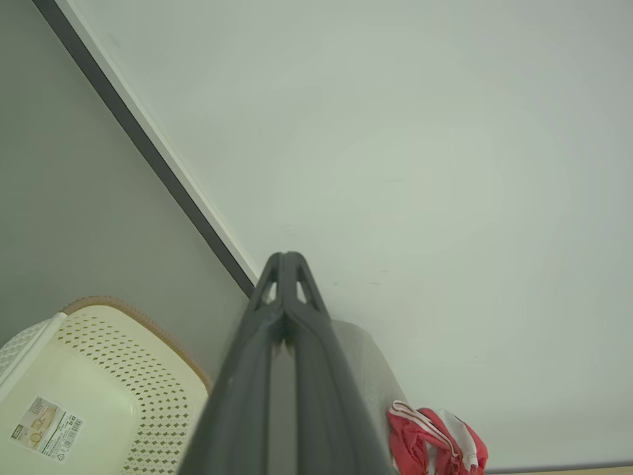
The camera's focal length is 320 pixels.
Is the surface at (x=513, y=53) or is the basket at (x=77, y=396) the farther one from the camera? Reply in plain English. In this photo, of the surface at (x=513, y=53) and the basket at (x=77, y=396), the more distant one is the surface at (x=513, y=53).
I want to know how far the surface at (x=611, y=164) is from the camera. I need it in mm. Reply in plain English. Along the camera's viewing axis, the surface at (x=611, y=164) is 633 millimeters out.
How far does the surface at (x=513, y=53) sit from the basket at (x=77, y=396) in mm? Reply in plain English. The real-world distance between the basket at (x=77, y=396) and the surface at (x=513, y=53) is approximately 878 millimeters.
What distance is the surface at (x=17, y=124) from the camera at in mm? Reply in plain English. In camera coordinates, the surface at (x=17, y=124) has a depth of 443 millimeters.
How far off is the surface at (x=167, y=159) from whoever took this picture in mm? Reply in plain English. The surface at (x=167, y=159) sits 647 millimeters from the camera.
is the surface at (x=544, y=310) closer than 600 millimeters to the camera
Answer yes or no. No.
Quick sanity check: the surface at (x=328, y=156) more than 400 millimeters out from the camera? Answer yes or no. Yes.
